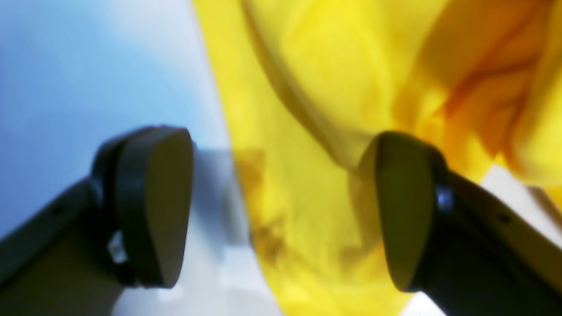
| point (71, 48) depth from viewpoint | 13.4 cm |
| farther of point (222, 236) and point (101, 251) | Point (222, 236) |
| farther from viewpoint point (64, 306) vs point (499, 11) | Point (499, 11) |
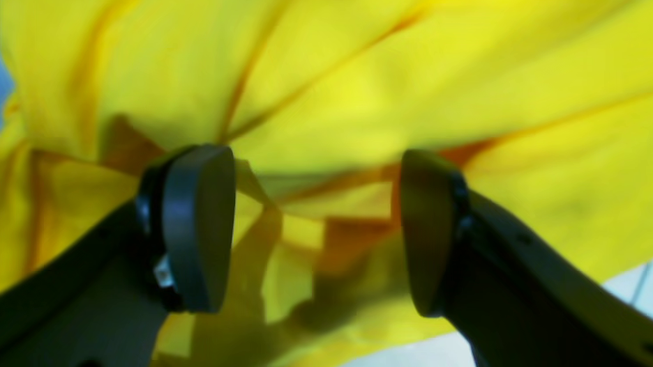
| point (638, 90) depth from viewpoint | 12.5 cm |
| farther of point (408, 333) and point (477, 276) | Point (408, 333) |
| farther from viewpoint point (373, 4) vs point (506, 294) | Point (373, 4) |
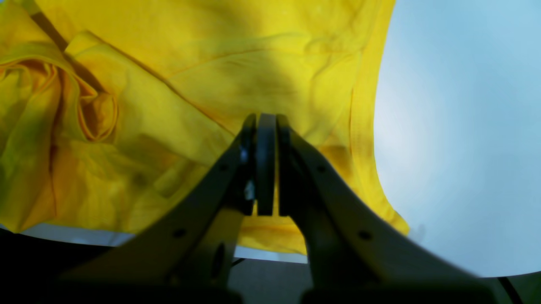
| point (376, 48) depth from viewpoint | 14.8 cm |
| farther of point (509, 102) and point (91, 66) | Point (91, 66) |
